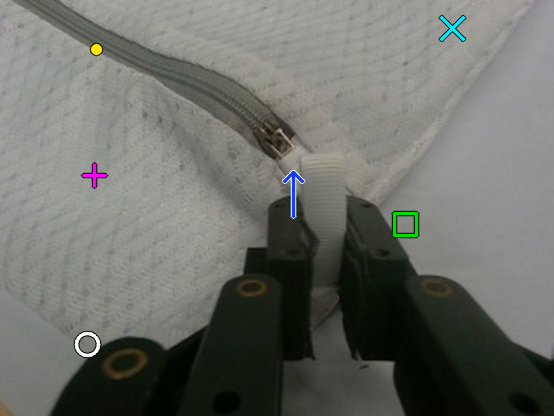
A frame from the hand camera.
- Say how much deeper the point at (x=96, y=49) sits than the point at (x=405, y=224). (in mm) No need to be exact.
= 25
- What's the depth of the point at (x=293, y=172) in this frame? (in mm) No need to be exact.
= 102
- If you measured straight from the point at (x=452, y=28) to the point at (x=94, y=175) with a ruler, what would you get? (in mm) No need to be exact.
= 141
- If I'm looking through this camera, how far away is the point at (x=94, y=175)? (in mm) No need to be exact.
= 134
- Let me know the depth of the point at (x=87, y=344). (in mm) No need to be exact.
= 117
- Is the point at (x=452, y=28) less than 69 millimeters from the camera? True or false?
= false
